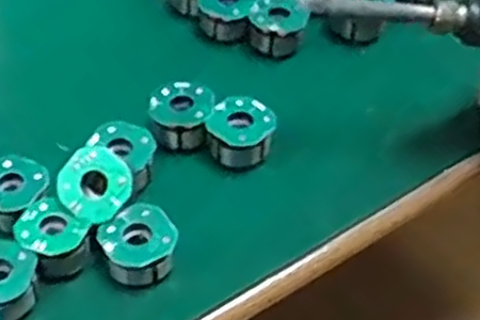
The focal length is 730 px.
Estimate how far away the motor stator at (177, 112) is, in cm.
36.0
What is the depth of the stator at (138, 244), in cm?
31.6
